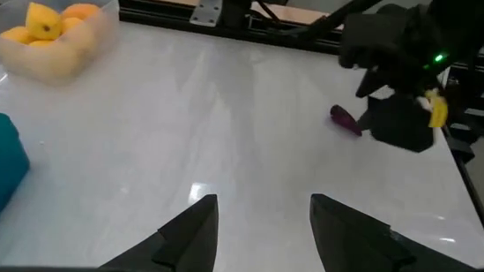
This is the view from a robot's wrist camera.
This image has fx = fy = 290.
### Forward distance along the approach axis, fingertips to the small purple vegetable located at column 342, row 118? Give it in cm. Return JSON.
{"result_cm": 31.6}

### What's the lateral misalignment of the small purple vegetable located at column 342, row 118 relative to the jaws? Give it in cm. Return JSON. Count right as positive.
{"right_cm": 14.1}

